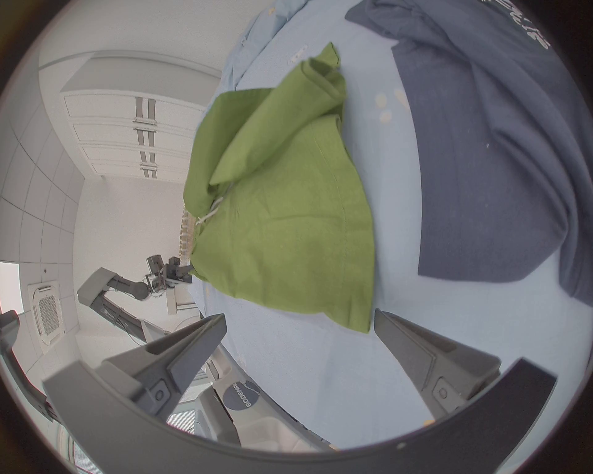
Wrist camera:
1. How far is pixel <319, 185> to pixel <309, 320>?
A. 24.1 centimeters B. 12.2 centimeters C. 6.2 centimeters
B
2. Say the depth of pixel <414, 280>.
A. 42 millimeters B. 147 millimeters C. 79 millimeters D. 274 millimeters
C
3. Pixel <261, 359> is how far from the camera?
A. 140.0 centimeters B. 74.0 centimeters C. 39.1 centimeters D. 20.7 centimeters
D
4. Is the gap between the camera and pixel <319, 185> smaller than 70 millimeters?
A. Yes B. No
B
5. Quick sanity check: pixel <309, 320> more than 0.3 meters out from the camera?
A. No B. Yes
A
